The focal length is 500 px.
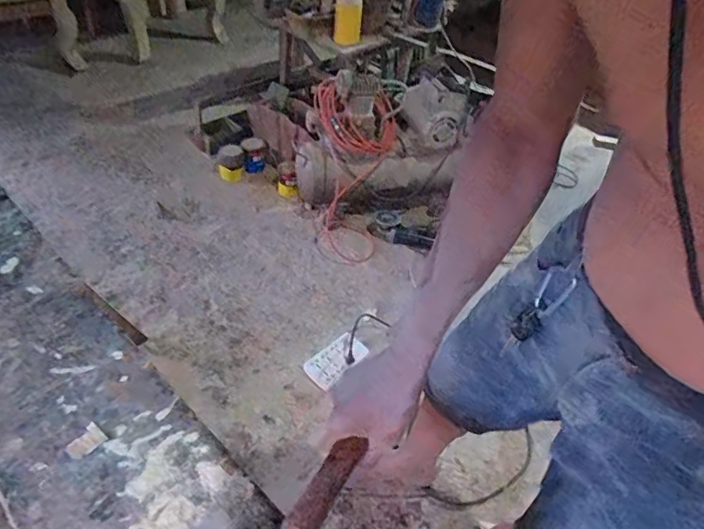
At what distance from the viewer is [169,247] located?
1810 millimetres

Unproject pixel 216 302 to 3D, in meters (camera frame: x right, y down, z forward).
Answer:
(-0.446, 0.127, 1.646)

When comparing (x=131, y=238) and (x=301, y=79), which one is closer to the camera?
(x=131, y=238)

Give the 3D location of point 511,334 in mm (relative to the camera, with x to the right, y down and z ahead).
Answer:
(193, 85, 604)

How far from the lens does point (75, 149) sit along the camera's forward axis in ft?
7.319

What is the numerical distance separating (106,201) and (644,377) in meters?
1.970

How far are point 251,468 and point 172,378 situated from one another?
355 mm

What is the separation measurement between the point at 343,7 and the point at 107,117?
1.451 metres

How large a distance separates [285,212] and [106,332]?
133.4 centimetres

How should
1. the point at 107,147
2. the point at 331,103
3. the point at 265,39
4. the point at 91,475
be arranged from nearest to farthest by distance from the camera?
the point at 91,475 → the point at 331,103 → the point at 107,147 → the point at 265,39

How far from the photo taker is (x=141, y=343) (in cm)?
145.1

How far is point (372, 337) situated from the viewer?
1.588 metres

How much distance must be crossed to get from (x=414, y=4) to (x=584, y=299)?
6.186ft

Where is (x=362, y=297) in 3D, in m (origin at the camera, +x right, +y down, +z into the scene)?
(0.035, 0.115, 1.718)

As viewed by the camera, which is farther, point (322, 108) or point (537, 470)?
point (322, 108)

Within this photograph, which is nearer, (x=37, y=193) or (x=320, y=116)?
(x=320, y=116)

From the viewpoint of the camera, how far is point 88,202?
1.913m

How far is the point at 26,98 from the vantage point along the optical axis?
7.815ft

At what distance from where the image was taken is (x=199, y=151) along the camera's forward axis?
222.3 cm

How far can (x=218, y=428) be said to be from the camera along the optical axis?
1322mm

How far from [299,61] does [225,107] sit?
16.41 inches

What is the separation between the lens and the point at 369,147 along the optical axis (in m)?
1.827

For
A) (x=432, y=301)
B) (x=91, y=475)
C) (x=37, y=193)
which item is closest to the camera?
(x=432, y=301)
